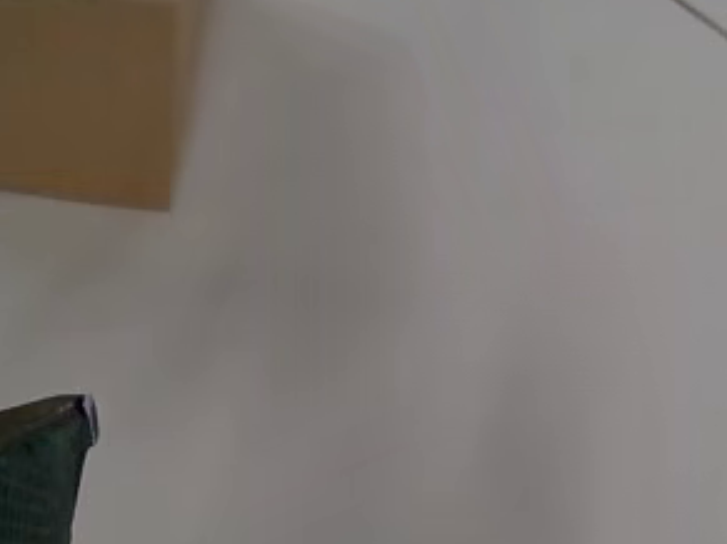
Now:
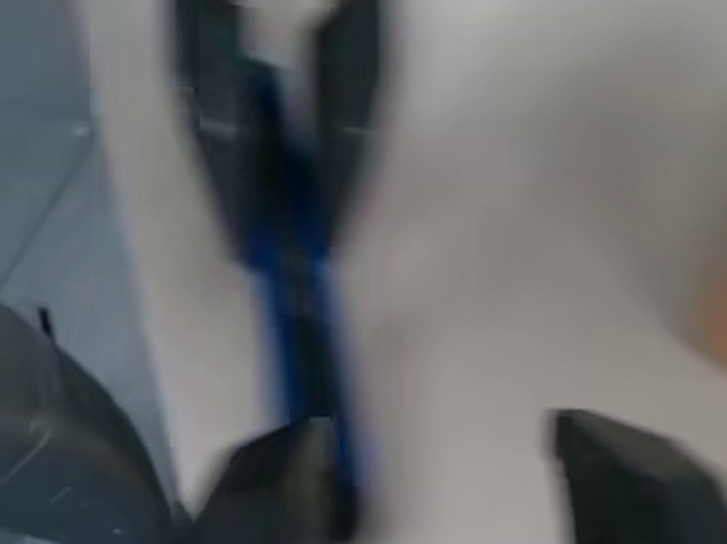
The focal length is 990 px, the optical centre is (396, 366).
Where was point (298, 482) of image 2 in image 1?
on the gripper
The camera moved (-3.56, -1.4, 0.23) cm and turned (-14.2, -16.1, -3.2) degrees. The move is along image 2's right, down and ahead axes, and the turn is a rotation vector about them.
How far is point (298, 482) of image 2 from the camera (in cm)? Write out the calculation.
Same point in image 1: it moves with the camera, so can't triangulate
Depth by eye ≈ 8.1 cm
